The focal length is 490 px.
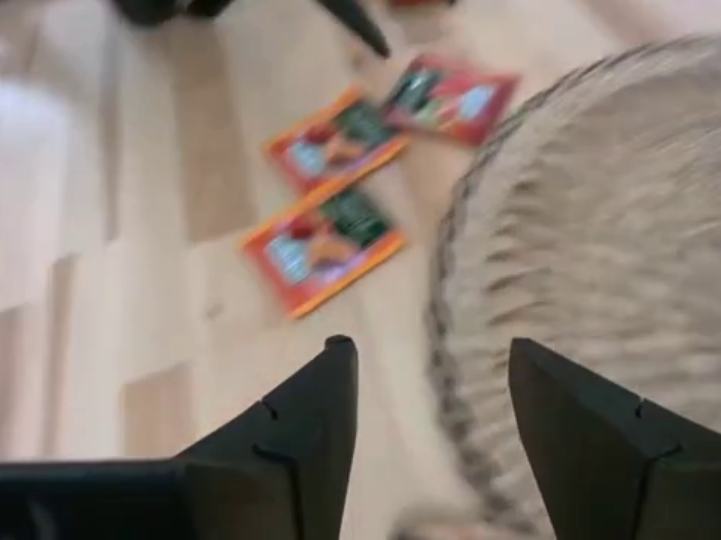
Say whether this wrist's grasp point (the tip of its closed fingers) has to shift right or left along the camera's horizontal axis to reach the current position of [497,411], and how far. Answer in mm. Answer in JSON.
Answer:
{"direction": "right", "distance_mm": 44}

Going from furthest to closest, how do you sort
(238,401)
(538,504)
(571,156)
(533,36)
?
(533,36), (571,156), (238,401), (538,504)

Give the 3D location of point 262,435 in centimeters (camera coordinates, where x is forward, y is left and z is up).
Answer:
(6.4, 1.3, -2.2)

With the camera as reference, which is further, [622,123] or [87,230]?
[87,230]

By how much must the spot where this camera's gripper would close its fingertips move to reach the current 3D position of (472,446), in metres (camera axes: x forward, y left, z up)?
(0.100, -0.032, -0.057)

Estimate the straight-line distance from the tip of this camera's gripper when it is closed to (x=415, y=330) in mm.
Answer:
137

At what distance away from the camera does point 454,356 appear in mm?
229

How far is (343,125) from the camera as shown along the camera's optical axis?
12.81 inches

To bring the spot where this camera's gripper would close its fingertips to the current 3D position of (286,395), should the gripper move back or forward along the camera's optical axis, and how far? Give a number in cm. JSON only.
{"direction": "back", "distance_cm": 3.1}

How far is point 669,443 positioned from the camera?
5.9cm

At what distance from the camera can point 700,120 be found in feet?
0.886

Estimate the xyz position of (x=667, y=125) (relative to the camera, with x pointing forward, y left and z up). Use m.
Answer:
(0.273, -0.179, 0.084)

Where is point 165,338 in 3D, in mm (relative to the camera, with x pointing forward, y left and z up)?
(272, 106, -37)

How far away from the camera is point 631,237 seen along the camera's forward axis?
0.242m

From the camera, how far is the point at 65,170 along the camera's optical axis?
0.359 meters

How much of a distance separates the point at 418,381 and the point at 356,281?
0.066 m

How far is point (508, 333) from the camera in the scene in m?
0.230

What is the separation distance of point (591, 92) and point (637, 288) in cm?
13.8

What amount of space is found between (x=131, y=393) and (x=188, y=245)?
91mm

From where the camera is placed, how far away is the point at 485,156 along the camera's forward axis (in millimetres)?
285

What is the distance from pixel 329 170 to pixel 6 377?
217 millimetres

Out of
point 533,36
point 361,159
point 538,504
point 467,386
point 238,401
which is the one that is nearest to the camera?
point 538,504

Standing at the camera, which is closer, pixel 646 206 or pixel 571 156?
pixel 646 206

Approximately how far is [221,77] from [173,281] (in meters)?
0.179

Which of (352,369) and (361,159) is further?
(361,159)

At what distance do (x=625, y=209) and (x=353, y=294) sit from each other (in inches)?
5.96

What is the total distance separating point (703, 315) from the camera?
215mm
